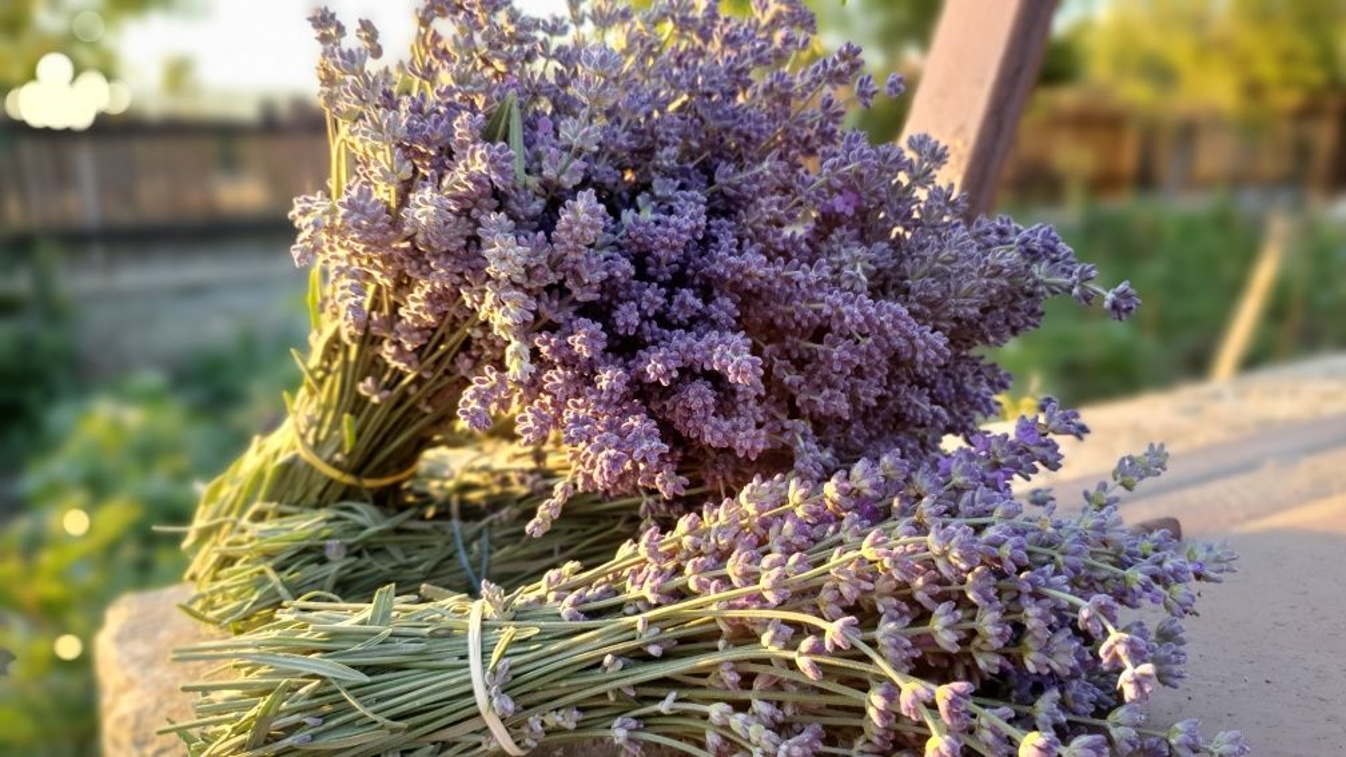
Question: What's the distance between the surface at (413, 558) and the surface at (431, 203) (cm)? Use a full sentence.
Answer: Going straight from the surface at (413, 558) to the surface at (431, 203) covers 18.8 centimetres.

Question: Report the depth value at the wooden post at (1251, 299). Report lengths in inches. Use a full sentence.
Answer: From the lens, the wooden post at (1251, 299) is about 94.1 inches away.

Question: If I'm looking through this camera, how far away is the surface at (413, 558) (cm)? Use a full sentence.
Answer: From where the picture was taken, the surface at (413, 558) is about 69.0 centimetres away.

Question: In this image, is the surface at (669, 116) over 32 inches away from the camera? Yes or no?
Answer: No

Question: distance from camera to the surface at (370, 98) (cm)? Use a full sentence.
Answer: Seen from the camera, the surface at (370, 98) lies at a depth of 57.7 centimetres.

